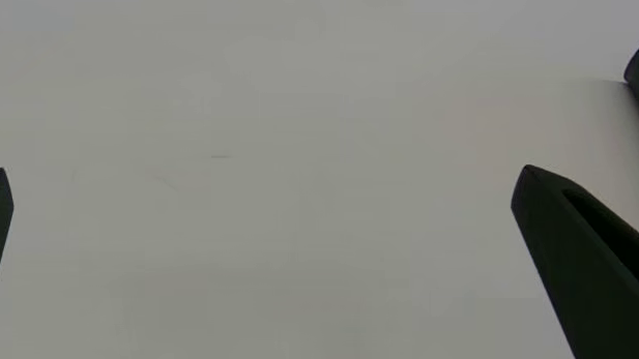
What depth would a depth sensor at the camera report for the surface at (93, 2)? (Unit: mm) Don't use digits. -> Four hundred seventy-one millimetres
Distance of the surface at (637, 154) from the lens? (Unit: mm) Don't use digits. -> Four hundred twenty-six millimetres
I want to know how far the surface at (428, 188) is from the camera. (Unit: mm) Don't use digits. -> Three hundred sixty millimetres
